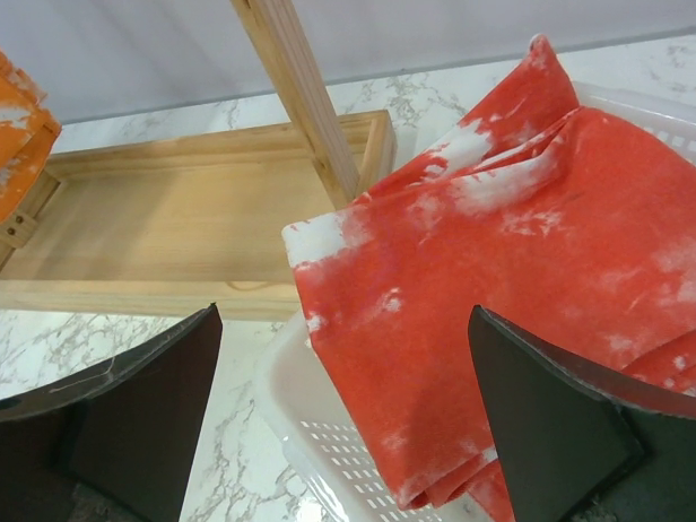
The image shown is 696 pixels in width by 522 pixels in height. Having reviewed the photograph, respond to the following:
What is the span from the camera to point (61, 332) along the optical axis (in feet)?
1.710

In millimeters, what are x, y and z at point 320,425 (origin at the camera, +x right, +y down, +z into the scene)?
(-18, 108, 289)

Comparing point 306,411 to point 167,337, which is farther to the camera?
point 306,411

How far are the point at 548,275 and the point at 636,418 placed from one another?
0.211m

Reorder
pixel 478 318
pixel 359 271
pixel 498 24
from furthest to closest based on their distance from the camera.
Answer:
pixel 498 24, pixel 359 271, pixel 478 318

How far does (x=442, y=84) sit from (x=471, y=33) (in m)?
0.080

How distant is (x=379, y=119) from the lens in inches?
18.87

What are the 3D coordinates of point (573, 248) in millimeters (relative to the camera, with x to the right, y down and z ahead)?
(136, -8, 264)

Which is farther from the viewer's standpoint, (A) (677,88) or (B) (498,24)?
(B) (498,24)

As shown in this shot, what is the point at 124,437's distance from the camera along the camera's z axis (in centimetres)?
8.6

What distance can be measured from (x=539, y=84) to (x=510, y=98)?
0.022m

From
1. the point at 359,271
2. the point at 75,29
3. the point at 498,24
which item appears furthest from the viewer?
the point at 75,29

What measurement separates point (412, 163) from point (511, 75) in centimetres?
8.6

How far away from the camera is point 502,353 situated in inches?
4.66

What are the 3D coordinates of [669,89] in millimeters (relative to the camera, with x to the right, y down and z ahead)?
(335, -178, 453)

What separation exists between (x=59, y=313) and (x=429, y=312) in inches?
19.30

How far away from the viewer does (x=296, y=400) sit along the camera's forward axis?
28.7 centimetres

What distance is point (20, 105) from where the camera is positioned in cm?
47.1

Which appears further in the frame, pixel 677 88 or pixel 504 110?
pixel 677 88

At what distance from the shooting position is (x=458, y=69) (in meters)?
0.572

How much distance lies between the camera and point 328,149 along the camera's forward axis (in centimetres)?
36.3

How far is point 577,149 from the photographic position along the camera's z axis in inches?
11.66

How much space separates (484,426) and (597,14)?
0.541m
